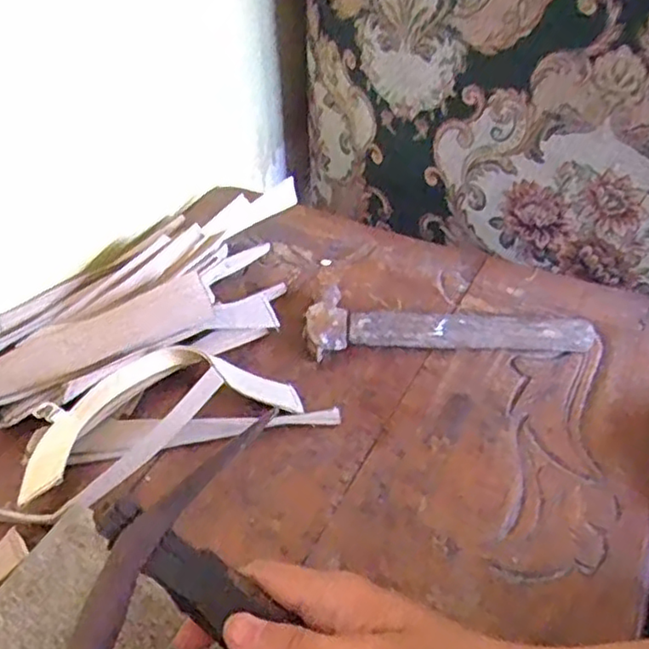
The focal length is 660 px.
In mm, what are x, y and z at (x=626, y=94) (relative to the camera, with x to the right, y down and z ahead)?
(219, -166, 478)

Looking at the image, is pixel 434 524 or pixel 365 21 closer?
pixel 434 524

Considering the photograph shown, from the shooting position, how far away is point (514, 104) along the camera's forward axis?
53.2cm

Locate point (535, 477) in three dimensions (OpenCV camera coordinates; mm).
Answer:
(131, 95, 412)

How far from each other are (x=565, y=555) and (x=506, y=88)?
355mm

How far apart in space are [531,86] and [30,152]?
0.526m

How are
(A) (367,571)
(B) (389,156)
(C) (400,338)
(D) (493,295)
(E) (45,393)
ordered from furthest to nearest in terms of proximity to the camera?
(B) (389,156) → (D) (493,295) → (C) (400,338) → (E) (45,393) → (A) (367,571)

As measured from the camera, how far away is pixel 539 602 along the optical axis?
352mm

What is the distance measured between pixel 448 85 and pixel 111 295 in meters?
0.327

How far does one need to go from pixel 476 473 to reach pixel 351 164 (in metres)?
0.389

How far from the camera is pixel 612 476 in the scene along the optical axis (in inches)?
16.15

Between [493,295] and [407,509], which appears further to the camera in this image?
[493,295]

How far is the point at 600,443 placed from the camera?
0.432 meters

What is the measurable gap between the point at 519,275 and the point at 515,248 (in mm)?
49

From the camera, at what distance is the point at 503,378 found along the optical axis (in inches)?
18.59

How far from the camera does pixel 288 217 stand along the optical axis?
627mm

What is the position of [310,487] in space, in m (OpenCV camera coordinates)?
(-0.008, 0.101, 0.406)

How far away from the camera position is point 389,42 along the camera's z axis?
56.9 cm

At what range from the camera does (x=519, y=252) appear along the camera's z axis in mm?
607

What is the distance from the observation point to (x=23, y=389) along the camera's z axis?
0.436m

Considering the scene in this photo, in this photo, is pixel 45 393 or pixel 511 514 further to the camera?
pixel 45 393

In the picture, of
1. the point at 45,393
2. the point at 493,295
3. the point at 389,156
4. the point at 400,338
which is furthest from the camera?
the point at 389,156

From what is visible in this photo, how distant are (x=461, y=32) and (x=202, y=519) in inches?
16.35
